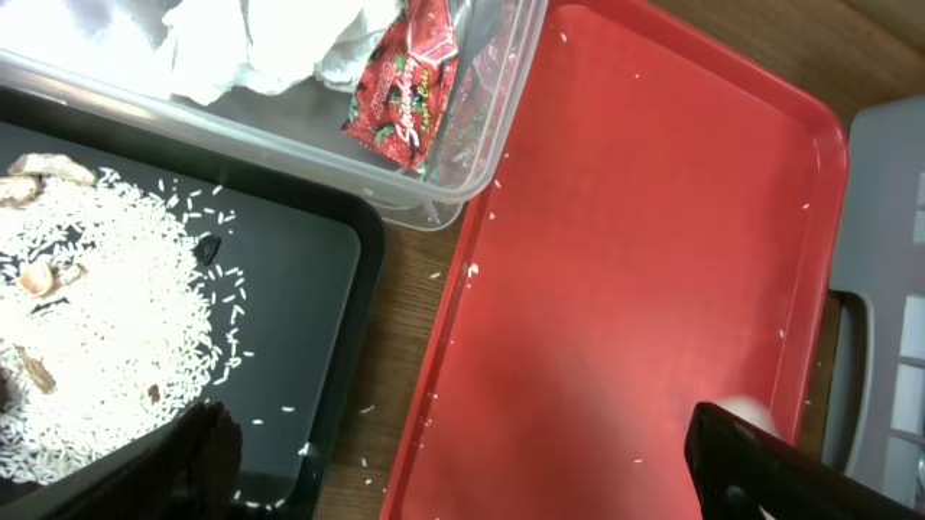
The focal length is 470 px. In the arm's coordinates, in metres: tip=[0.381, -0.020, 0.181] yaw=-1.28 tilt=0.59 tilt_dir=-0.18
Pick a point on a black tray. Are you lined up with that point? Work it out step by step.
Black tray: at (307, 243)
Spot straight below the gripper: (369, 338)
Gap right in the image ~ -0.037 m
Gap up in the image ~ 0.055 m
Image right, in the arm's axes = (cos(yaw), sin(yaw)) = (cos(-1.28), sin(-1.28)) = (0.287, -0.958)
Image up, in the arm's axes = (-sin(yaw), cos(yaw)) = (0.958, 0.287)
Move = gap right * image right + gap up * image up = -0.037 * (0.287, -0.958) + 0.055 * (0.958, 0.287) = (0.042, 0.051) m
New position = tip + move = (0.381, -0.020) + (0.042, 0.051) = (0.423, 0.031) m
Distance to move = sqrt(0.042**2 + 0.051**2) = 0.066 m
Lined up (within 0.02 m)? 0.066 >= 0.02, so no
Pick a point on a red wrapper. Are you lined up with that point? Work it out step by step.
Red wrapper: at (409, 74)
Spot straight below the gripper: (369, 338)
Gap right in the image ~ 0.018 m
Gap up in the image ~ 0.153 m
Image right, in the arm's axes = (cos(yaw), sin(yaw)) = (cos(-1.28), sin(-1.28)) = (0.287, -0.958)
Image up, in the arm's axes = (-sin(yaw), cos(yaw)) = (0.958, 0.287)
Move = gap right * image right + gap up * image up = 0.018 * (0.287, -0.958) + 0.153 * (0.958, 0.287) = (0.152, 0.027) m
New position = tip + move = (0.381, -0.020) + (0.152, 0.027) = (0.533, 0.007) m
Distance to move = sqrt(0.152**2 + 0.027**2) = 0.154 m
Lined up (within 0.02 m)? 0.154 >= 0.02, so no
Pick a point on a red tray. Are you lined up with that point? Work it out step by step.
Red tray: at (633, 311)
Spot straight below the gripper: (369, 338)
Gap right in the image ~ 0.183 m
Gap up in the image ~ 0.014 m
Image right, in the arm's axes = (cos(yaw), sin(yaw)) = (cos(-1.28), sin(-1.28)) = (0.287, -0.958)
Image up, in the arm's axes = (-sin(yaw), cos(yaw)) = (0.958, 0.287)
Move = gap right * image right + gap up * image up = 0.183 * (0.287, -0.958) + 0.014 * (0.958, 0.287) = (0.066, -0.171) m
New position = tip + move = (0.381, -0.020) + (0.066, -0.171) = (0.447, -0.191) m
Distance to move = sqrt(0.066**2 + (-0.171)**2) = 0.183 m
Lined up (within 0.02 m)? 0.183 >= 0.02, so no
